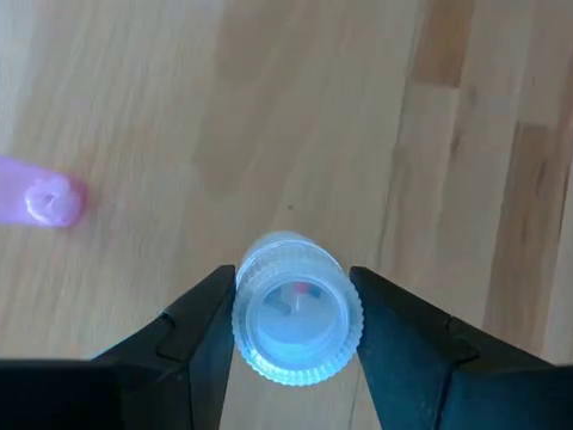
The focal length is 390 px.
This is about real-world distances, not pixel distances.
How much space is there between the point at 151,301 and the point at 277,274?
0.088 metres

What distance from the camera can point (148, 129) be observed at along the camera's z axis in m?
0.160

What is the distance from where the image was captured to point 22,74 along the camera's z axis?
163 mm

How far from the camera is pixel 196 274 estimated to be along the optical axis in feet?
0.510

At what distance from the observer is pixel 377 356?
86 mm

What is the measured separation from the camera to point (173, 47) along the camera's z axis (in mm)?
162

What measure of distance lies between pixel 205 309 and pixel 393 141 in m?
0.111

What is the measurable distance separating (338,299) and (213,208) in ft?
0.267

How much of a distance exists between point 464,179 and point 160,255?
242mm

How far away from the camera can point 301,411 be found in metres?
0.151

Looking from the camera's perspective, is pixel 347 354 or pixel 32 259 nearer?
pixel 347 354

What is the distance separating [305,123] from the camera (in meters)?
0.158

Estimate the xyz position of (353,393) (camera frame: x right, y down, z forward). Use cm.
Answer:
(2.6, 7.0, 15.1)

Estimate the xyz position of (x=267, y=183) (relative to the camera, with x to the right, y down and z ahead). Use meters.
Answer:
(-0.008, -0.013, 0.157)

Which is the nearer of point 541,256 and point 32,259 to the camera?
point 32,259

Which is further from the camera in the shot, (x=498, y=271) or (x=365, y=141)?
(x=498, y=271)

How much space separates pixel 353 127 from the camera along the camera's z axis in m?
0.158

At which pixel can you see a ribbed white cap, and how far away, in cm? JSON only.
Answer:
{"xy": [290, 313], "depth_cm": 9.2}
